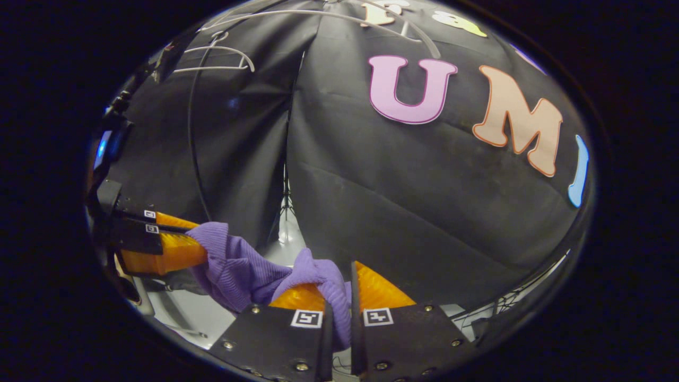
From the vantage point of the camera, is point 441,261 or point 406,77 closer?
point 406,77

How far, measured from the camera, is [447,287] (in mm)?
561

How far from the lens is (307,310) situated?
2.84 inches

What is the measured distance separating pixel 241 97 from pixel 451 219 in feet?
3.009

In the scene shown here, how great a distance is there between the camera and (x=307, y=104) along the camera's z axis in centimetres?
62.1

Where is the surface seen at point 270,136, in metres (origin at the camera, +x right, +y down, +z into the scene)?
(-0.324, -0.307, 0.682)

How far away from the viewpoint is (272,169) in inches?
30.60

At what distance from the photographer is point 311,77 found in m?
0.550

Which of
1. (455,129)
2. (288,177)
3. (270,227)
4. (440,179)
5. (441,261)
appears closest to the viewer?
(455,129)

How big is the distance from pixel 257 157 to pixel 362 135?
1.567ft

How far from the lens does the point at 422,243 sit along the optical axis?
1.859 feet

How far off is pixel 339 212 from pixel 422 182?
0.388 m

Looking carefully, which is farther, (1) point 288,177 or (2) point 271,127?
(1) point 288,177

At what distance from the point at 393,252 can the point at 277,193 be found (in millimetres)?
690

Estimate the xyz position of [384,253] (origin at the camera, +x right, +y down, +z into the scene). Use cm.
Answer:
(19.2, 29.5, 69.2)

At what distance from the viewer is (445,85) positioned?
316 mm

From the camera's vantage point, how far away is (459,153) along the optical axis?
15.31 inches

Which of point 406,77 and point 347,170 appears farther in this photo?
point 347,170

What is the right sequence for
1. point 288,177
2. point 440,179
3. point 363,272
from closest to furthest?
1. point 363,272
2. point 440,179
3. point 288,177

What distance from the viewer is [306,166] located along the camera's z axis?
749 mm

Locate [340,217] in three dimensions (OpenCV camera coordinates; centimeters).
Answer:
(-0.4, 11.2, 75.2)

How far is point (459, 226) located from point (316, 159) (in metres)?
0.631

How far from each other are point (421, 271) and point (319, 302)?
0.719 m
